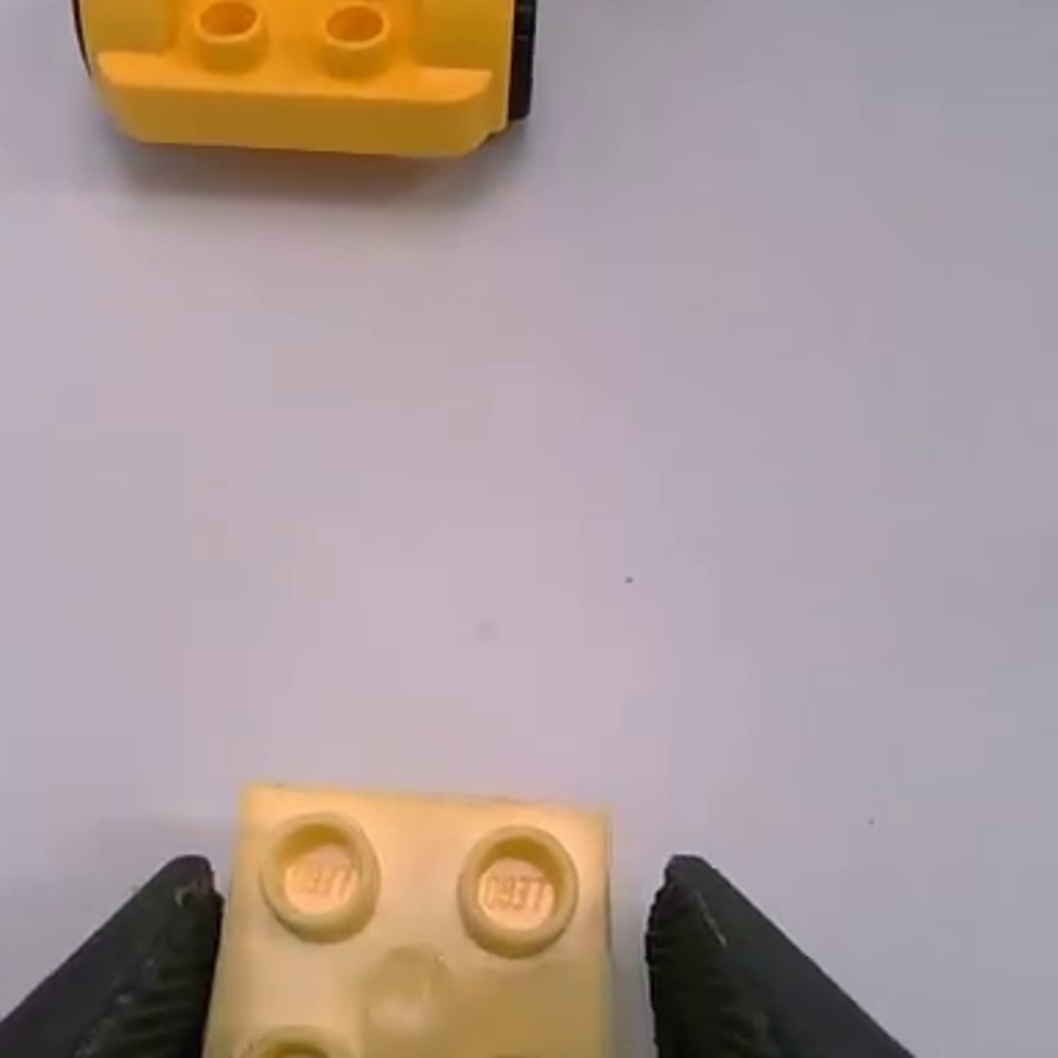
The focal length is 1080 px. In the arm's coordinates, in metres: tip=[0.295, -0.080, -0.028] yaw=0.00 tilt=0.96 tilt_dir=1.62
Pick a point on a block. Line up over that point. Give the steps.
Block: pixel (413, 976)
Spot straight below the gripper: (432, 916)
Gap right in the image ≈ -0.001 m
Gap up in the image ≈ -0.006 m
Image right, in the arm's axes = (cos(yaw), sin(yaw)) = (cos(0.00), sin(0.00)) = (1.000, 0.000)
Image up, in the arm's axes = (-sin(yaw), cos(yaw)) = (0.000, 1.000)
Move = gap right × image right + gap up × image up = -0.001 × (1.000, 0.000) + (-0.006) × (0.000, 1.000) = (-0.001, -0.006) m
New position = tip + move = (0.295, -0.080) + (-0.001, -0.006) = (0.294, -0.086) m
Length of the move = √((-0.001)² + (-0.006)²) = 0.006 m
Lined up before moving (within 0.02 m)? 0.006 < 0.02, so yes
